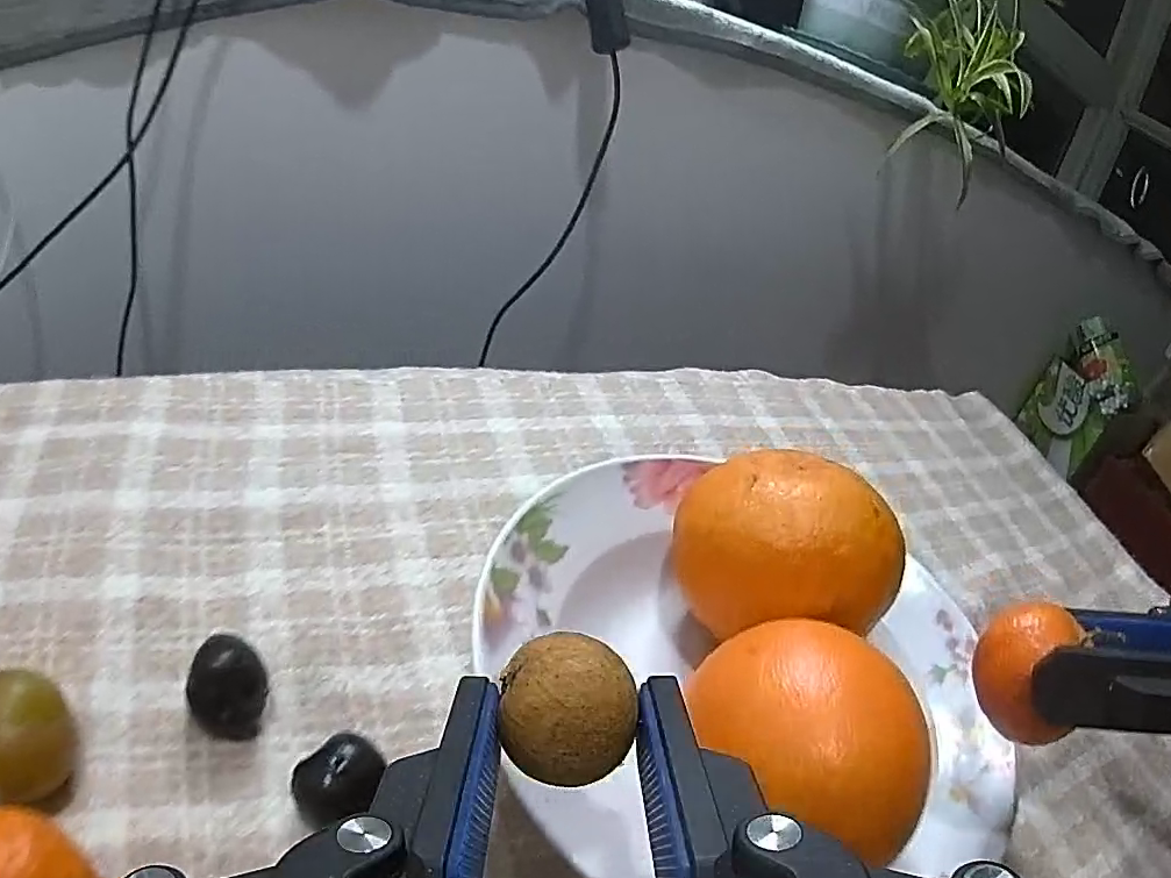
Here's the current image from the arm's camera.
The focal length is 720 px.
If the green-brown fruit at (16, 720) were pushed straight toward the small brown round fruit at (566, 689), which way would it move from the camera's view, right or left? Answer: right
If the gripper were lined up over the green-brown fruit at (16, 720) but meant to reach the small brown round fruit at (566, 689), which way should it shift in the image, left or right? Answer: right
